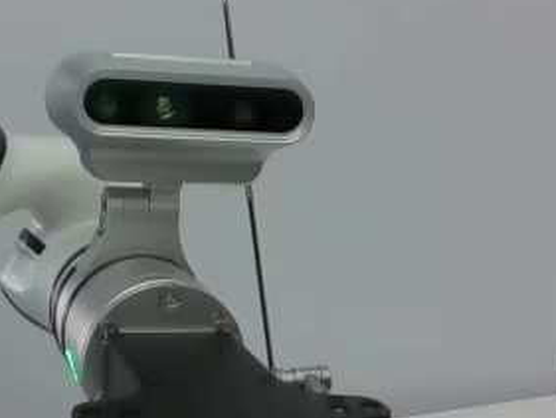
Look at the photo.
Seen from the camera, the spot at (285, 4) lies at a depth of 83 cm.
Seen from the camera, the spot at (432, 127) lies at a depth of 85 cm.
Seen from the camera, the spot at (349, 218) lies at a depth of 85 cm.
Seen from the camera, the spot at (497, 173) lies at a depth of 86 cm.
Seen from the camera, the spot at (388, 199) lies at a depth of 85 cm.
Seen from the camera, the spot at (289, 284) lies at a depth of 85 cm.
